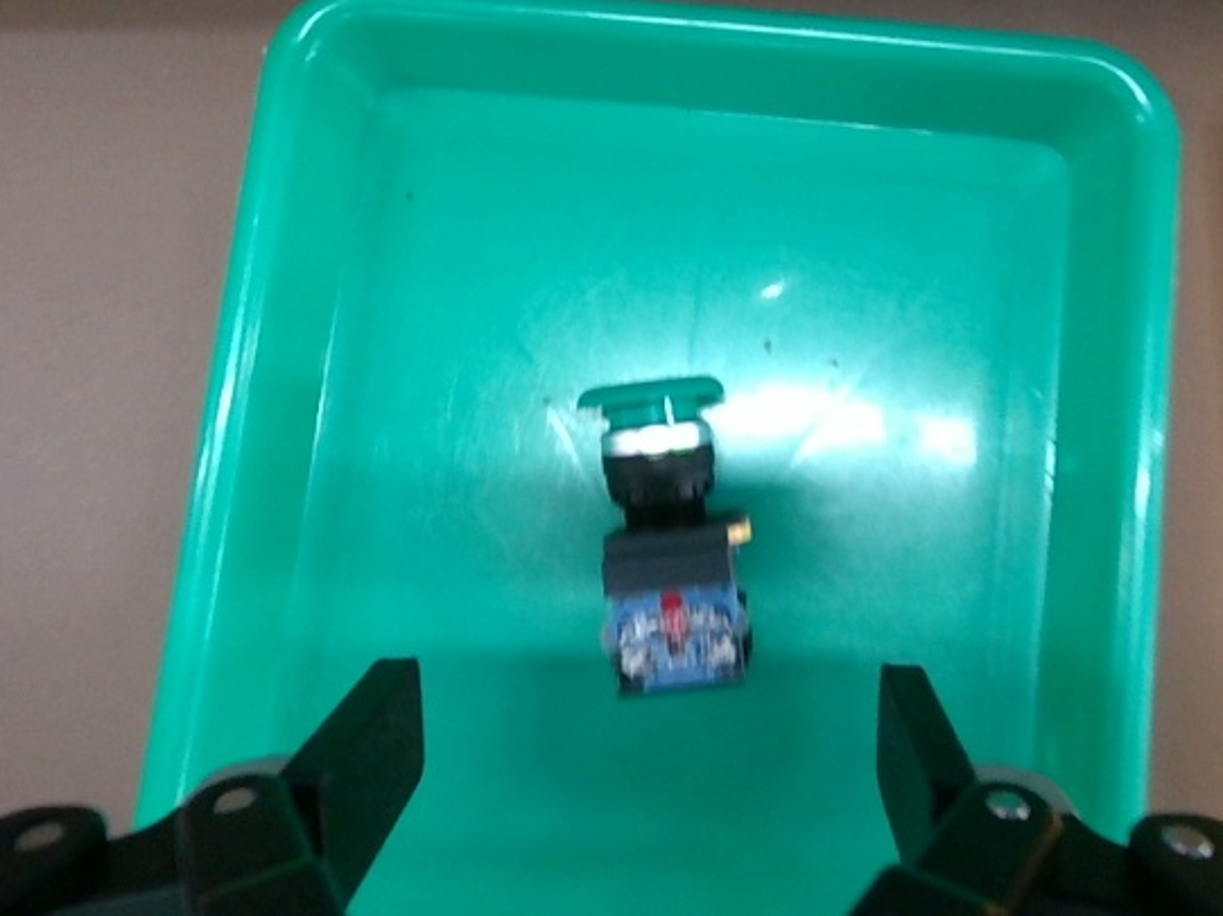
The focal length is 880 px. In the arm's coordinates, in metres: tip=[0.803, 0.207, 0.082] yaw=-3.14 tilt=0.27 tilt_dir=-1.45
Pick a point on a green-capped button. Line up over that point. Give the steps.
Green-capped button: pixel (665, 543)
Going straight down, the gripper lands at: (677, 650)
Error right in the image ≈ -0.003 m
Error up in the image ≈ 0.026 m
Image right, in the arm's axes = (cos(yaw), sin(yaw)) = (cos(-3.14), sin(-3.14)) = (-1.000, -0.002)
Image up, in the arm's axes = (-sin(yaw), cos(yaw)) = (0.002, -1.000)
Move = error right * image right + error up * image up = -0.003 * (-1.000, -0.002) + 0.026 * (0.002, -1.000) = (0.003, -0.026) m
Target = tip + move = (0.803, 0.207) + (0.003, -0.026) = (0.806, 0.181) m
Length of the move = sqrt(0.003^2 + (-0.026)^2) = 0.026 m
Lined up before moving (within 0.02 m)? 0.026 >= 0.02, so no
